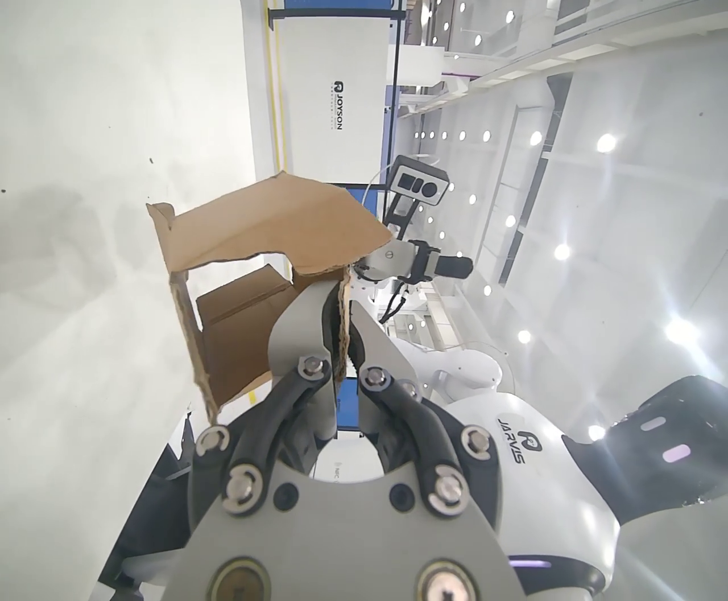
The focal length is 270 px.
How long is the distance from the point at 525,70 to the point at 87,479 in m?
7.272

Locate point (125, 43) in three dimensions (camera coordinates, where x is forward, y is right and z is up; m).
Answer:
(0.238, -0.221, 0.260)

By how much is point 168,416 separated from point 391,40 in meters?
3.188

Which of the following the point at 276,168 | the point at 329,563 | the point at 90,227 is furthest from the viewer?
the point at 276,168

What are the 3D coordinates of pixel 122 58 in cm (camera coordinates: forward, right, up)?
(24.0, -22.2, 24.4)

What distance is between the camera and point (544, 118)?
4.835 meters

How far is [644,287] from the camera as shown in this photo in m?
3.344

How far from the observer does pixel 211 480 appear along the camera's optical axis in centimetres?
6.3

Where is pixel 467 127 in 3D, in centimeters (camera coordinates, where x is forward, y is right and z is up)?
(690.9, 313.9, 466.3)

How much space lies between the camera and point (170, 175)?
0.340 meters

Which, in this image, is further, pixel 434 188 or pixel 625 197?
pixel 625 197

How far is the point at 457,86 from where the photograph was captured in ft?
20.222

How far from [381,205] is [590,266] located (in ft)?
11.941

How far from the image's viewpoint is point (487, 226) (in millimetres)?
6371

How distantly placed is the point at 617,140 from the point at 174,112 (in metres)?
5.699

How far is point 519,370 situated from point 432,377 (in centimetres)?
583.3

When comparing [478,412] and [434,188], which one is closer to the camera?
[434,188]

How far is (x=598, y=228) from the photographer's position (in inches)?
155.75

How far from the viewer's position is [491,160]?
613.4 cm

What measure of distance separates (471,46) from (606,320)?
6.437 m

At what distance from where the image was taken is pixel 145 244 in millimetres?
307

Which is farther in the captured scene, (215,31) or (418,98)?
(418,98)

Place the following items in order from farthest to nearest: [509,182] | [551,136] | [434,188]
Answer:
[509,182]
[551,136]
[434,188]
